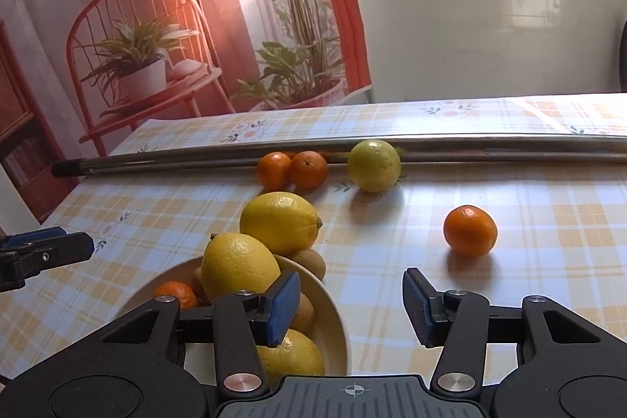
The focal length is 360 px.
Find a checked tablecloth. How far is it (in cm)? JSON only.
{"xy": [586, 240], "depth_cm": 23.9}
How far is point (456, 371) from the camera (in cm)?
6.2
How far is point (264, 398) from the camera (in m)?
0.055
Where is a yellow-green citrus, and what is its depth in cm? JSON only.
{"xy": [373, 165], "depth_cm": 31.5}
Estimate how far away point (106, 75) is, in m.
0.788
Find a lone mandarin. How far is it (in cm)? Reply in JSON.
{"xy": [470, 231], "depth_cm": 24.3}
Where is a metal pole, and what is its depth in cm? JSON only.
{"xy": [464, 147], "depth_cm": 33.2}
